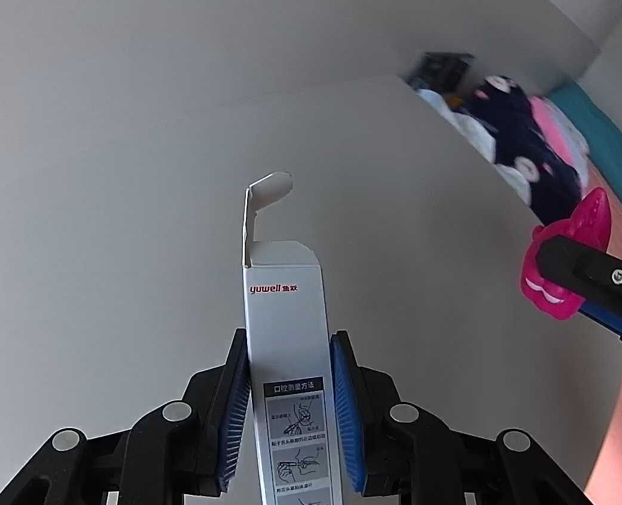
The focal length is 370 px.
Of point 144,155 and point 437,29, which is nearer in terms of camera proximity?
point 144,155

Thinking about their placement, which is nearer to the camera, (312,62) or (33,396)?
(33,396)

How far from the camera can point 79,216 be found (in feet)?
0.724

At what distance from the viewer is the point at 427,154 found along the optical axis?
38.1 cm

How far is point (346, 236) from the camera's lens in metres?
0.282

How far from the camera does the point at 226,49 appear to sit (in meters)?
0.269

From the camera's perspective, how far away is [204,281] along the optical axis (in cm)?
22.7

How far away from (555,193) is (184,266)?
57.7 centimetres

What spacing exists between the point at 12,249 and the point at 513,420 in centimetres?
39.2

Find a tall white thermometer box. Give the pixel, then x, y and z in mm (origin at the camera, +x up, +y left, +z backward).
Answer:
[294,406], at (-47, 5, -106)

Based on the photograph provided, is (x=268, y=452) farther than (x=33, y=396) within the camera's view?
No

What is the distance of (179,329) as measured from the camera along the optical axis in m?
0.206

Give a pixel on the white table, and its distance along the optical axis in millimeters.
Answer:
(22, 150), 200 millimeters

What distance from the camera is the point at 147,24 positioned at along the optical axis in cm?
20.5

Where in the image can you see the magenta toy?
[592,222]

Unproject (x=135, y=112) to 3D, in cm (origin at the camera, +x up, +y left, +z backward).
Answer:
(11.4, 13.9, -25.7)

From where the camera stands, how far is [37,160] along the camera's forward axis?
0.217 m

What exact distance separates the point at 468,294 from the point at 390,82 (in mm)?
306

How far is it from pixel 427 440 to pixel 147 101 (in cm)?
29.3

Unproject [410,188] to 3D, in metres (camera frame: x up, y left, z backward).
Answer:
(0.061, -0.095, -0.338)
